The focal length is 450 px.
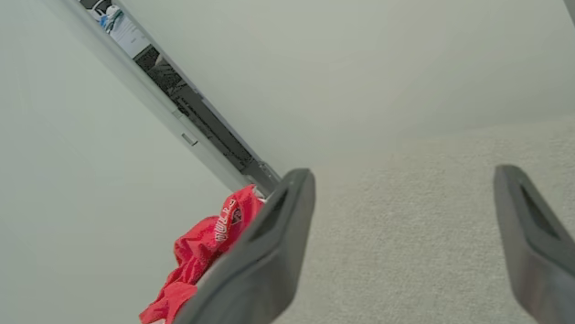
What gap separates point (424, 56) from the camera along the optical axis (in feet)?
2.645

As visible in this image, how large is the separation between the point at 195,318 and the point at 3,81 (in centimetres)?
106.5

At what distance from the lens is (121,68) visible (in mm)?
1125

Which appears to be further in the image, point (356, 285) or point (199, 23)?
point (199, 23)

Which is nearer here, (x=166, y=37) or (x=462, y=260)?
(x=462, y=260)

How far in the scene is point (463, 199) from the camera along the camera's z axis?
383 millimetres

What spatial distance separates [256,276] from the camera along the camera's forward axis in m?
0.085

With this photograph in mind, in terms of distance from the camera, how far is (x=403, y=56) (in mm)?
837

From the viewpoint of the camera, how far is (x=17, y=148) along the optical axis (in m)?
0.978

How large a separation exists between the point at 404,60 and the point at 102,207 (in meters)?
0.686

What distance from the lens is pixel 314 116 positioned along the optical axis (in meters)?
1.138

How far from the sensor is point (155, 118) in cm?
109.9

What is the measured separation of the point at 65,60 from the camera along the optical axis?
1.037 metres

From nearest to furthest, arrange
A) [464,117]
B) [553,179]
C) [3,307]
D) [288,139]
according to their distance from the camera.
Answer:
[553,179] < [464,117] < [3,307] < [288,139]

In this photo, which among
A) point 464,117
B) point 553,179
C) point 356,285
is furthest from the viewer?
point 464,117

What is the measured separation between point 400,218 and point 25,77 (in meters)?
0.875

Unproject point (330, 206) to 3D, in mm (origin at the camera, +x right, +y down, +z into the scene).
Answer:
(53, 54, 549)

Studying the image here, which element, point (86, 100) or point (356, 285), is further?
point (86, 100)

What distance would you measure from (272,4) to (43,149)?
1.757ft

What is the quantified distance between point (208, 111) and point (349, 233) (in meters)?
1.038

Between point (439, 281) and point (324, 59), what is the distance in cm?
72.0

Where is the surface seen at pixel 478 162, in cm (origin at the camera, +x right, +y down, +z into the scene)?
(18.7, 0.1, 41.6)

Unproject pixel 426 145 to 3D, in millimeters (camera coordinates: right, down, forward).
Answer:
(167, -19, 522)
